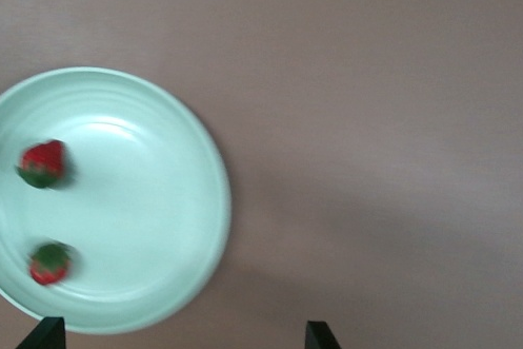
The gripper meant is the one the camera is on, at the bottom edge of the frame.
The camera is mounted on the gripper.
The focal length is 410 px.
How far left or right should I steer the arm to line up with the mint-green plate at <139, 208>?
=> 4.6 centimetres left
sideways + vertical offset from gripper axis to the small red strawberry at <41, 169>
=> 10.9 centimetres left, 6.5 centimetres up
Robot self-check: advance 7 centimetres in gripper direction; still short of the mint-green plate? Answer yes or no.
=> yes
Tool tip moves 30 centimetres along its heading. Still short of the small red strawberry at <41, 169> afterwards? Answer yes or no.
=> no
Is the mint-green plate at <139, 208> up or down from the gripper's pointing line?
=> up
